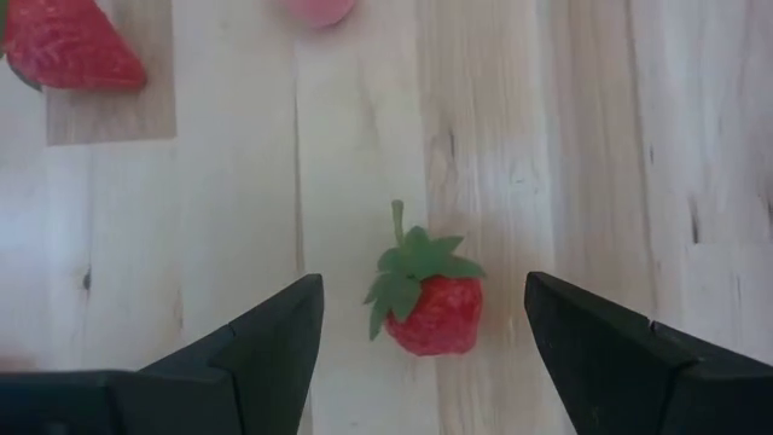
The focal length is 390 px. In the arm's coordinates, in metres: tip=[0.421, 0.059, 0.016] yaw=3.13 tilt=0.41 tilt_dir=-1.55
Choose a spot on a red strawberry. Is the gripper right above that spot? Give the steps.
Red strawberry: at (65, 48)
Spot straight below the gripper: (423, 282)
Offset right in the image ≈ -0.108 m
Offset up in the image ≈ 0.071 m
Image right, in the arm's axes = (cos(yaw), sin(yaw)) = (cos(3.13), sin(3.13)) = (-1.000, 0.012)
Image up, in the arm's axes = (-sin(yaw), cos(yaw)) = (-0.012, -1.000)
Move = offset right · image right + offset up · image up = -0.108 · (-1.000, 0.012) + 0.071 · (-0.012, -1.000) = (0.107, -0.072) m
New position = tip + move = (0.421, 0.059) + (0.107, -0.072) = (0.528, -0.013) m
Length of the move = √(0.107² + (-0.072)²) = 0.129 m
Lined up (within 0.02 m)? 0.129 ≥ 0.02, so no
